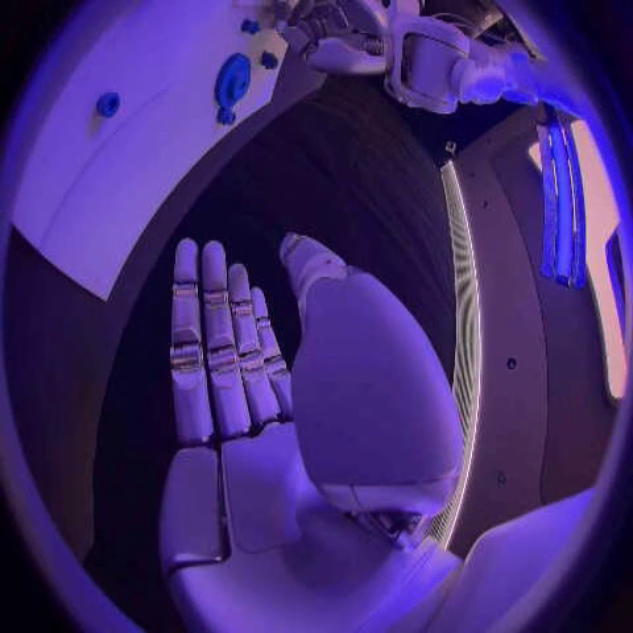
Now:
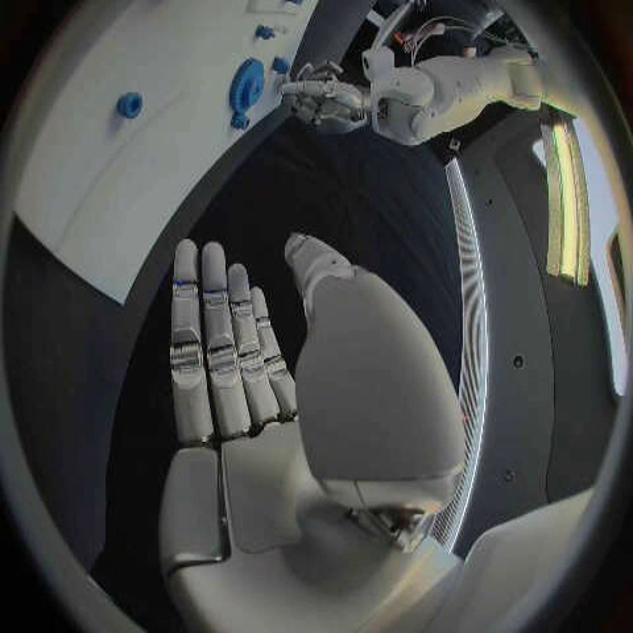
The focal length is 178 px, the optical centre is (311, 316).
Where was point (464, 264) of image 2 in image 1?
[459, 265]
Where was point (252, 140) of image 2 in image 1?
[240, 137]
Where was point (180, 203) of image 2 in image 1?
[163, 201]
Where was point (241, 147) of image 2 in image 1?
[228, 143]
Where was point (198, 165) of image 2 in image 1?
[182, 162]
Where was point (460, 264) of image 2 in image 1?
[454, 264]
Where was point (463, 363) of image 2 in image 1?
[457, 362]
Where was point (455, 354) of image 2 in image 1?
[449, 353]
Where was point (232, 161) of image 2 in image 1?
[219, 158]
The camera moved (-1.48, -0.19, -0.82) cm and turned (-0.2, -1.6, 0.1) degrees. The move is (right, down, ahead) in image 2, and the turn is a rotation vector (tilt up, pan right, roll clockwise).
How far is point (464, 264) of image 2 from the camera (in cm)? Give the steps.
Same point in image 1: (459, 265)
Lens distortion: too large to triangulate
Estimated depth ≈ 124.6 cm
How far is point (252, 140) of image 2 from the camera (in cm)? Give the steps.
Same point in image 1: (240, 137)
Lens distortion: too large to triangulate
Estimated depth ≈ 27.3 cm
